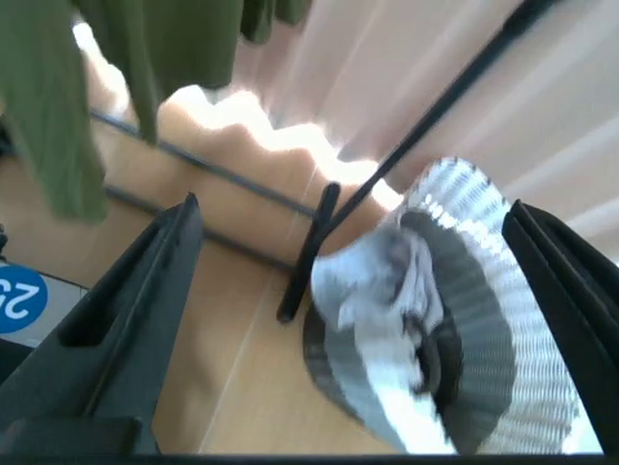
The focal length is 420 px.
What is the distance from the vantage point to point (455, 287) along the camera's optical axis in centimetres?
86.7

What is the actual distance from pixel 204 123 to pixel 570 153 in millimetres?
826

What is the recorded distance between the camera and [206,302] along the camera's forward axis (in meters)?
0.959

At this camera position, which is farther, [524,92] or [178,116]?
[178,116]

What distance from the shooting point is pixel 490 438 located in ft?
2.246

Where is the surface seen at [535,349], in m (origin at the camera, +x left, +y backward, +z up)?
(-0.390, -0.703, -0.201)

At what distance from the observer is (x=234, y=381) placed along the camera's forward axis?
933 mm

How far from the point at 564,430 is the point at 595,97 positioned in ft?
1.784

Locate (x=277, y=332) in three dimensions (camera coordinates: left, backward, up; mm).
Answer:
(74, -987, -235)

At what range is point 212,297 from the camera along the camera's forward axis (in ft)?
3.162

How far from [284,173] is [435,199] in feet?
1.435

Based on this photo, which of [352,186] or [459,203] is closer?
[459,203]

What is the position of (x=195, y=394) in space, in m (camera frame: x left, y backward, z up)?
(0.246, -0.907, -0.349)

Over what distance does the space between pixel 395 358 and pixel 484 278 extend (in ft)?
1.098

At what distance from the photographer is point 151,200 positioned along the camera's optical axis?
3.237 feet

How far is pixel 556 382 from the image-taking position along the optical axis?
2.112 ft

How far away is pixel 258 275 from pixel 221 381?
9.83 inches

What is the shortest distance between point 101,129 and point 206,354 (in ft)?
1.885

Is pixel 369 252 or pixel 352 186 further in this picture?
pixel 352 186

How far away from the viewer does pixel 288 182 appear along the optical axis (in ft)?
3.517

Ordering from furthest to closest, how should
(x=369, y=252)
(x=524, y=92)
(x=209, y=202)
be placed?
(x=209, y=202) → (x=524, y=92) → (x=369, y=252)

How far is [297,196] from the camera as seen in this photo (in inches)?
42.19

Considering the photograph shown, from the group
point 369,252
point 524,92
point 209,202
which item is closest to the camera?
point 369,252
